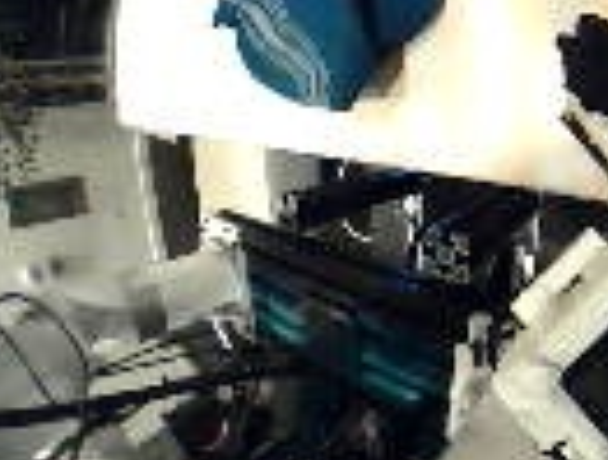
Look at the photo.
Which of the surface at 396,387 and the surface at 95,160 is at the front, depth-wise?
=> surface at 396,387
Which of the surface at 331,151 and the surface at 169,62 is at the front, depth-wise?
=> surface at 331,151
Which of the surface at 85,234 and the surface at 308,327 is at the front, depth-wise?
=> surface at 308,327
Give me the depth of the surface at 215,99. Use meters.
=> 0.630
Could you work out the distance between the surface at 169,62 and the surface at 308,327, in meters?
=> 0.700
